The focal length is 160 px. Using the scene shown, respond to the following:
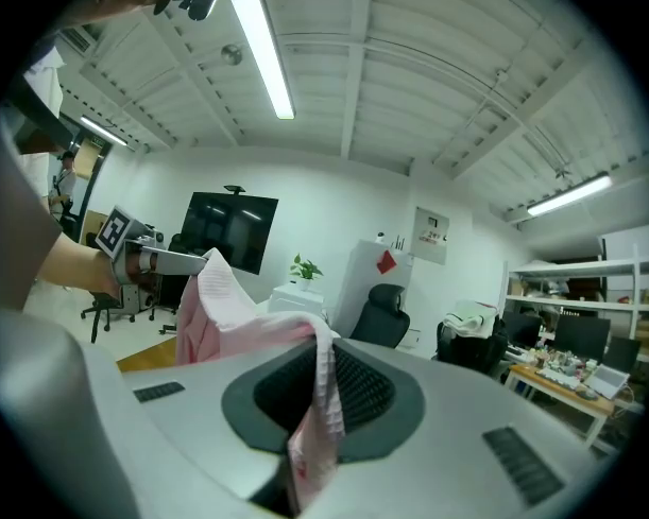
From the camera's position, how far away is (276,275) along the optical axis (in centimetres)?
181.4

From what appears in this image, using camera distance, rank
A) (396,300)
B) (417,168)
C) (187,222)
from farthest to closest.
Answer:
(417,168) → (187,222) → (396,300)

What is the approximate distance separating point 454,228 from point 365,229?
1.10 meters

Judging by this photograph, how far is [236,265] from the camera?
1374 millimetres

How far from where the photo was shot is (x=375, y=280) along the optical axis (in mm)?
1254

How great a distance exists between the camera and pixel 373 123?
1431 mm

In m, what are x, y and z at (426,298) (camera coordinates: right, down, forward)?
(1.117, 0.433, 1.558)

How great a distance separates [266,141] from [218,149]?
0.87 m

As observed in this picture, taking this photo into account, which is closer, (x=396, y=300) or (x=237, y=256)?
(x=396, y=300)

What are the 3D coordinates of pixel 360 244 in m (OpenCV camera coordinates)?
(0.295, -0.122, 1.284)

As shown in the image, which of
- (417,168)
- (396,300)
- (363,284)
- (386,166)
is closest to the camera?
(396,300)

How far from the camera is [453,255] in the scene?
5.188ft

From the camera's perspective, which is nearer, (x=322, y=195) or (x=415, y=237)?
(x=415, y=237)

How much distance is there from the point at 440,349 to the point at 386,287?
67.0 cm

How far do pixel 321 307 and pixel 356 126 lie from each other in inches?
78.28

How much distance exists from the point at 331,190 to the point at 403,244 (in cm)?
105.5

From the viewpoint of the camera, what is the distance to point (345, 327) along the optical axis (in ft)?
4.04

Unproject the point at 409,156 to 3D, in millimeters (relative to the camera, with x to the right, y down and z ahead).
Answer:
(1120, -1357, 1743)

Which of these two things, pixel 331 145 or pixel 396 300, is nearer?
pixel 396 300

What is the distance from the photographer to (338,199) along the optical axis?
1.86m

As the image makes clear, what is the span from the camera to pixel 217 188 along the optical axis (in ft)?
6.39

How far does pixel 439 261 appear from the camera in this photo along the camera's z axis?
1.58 meters

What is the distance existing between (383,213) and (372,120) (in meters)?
1.09
